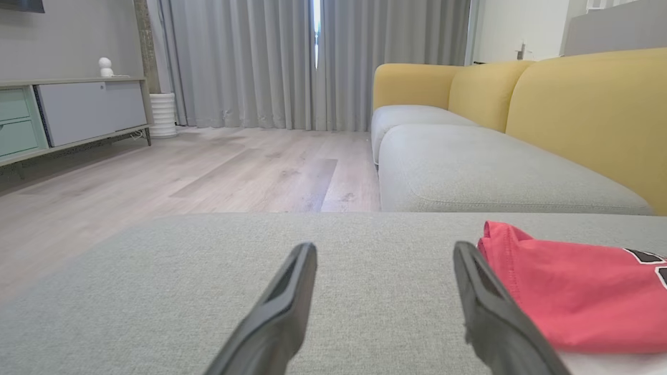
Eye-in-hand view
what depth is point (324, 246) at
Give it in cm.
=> 38.3
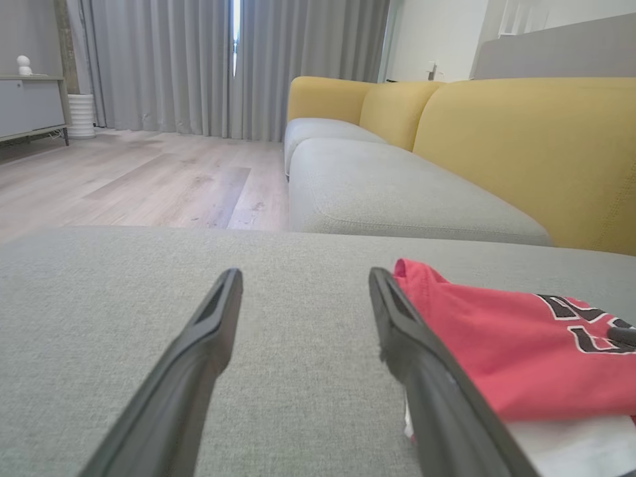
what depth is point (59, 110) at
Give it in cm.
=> 232.0
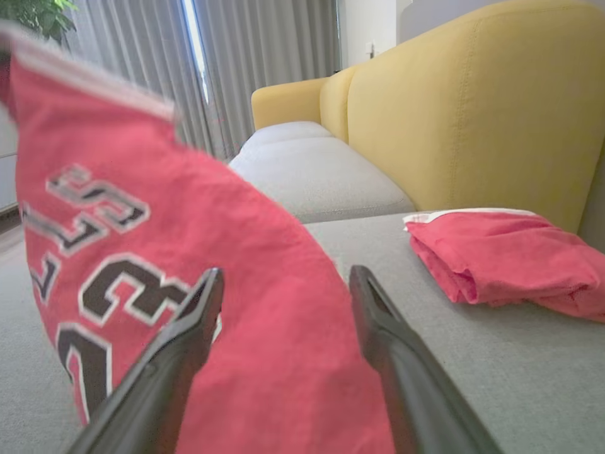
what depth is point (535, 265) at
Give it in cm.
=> 26.1
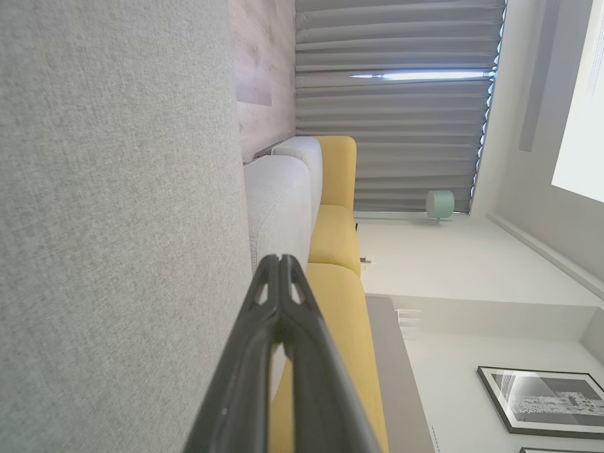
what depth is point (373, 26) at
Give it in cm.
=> 321.0
